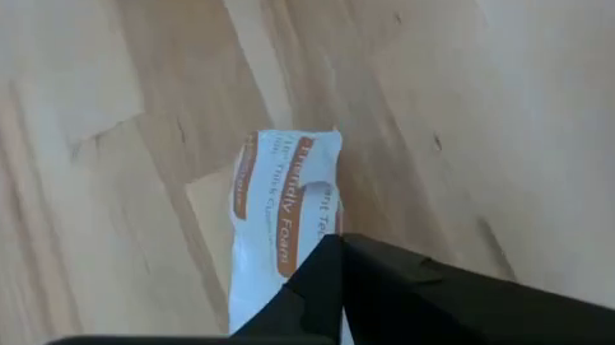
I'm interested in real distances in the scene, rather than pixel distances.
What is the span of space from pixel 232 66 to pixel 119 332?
121 mm

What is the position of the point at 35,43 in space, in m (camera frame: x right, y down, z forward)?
(-0.122, -0.057, 0.181)

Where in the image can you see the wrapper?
(312, 238)

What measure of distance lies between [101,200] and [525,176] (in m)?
0.169

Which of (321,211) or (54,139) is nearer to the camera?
(321,211)

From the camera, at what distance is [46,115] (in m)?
0.179

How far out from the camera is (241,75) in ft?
0.548

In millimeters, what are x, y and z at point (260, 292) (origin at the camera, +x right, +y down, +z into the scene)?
(-15, 39, 133)

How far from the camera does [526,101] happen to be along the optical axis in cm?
15.1

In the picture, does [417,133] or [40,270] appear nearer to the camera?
[417,133]

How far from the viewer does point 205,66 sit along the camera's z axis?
0.169 meters

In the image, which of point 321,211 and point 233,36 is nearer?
point 321,211

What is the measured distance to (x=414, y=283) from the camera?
0.224ft

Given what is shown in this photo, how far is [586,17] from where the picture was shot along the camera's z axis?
0.489 ft

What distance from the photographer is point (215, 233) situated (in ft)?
0.546

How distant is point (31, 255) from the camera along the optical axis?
178 mm

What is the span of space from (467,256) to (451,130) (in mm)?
47
